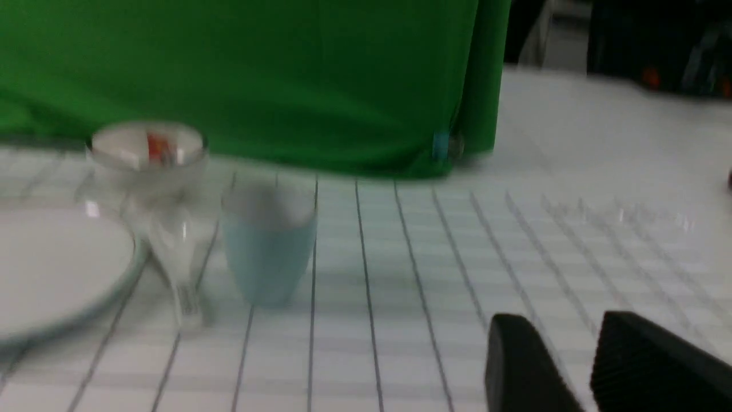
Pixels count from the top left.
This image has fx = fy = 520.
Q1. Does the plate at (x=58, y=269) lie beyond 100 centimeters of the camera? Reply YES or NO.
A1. NO

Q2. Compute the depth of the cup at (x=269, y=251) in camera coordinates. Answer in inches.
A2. 14.9 inches

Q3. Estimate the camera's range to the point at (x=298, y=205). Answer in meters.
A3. 0.423 meters

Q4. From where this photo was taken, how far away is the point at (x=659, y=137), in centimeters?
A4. 98.3 centimeters

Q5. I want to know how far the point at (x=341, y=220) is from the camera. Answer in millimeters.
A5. 555 millimeters

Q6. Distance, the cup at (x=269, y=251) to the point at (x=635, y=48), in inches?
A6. 50.3 inches

